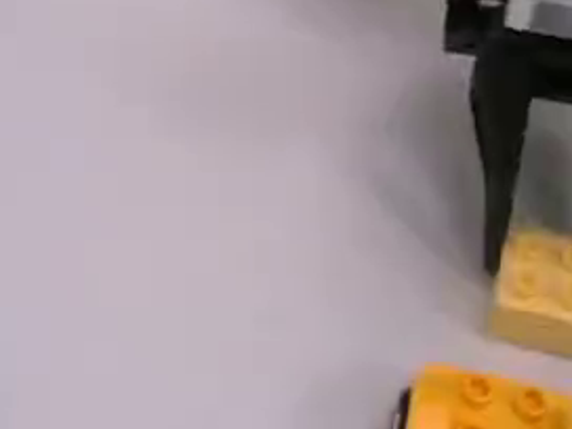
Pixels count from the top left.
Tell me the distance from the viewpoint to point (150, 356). It's roughly 27.6 centimetres from the lens.
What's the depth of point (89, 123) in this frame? It's roughly 34.3 centimetres from the lens.
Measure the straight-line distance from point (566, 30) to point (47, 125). ~21.2 centimetres
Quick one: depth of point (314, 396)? Close to 27.0 centimetres.
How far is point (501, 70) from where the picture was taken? 26.9 centimetres from the camera.
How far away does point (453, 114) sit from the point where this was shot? Somewhere near 36.0 centimetres.
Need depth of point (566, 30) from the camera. It's 22.3 centimetres away.
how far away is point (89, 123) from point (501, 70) Just about 17.0 centimetres.
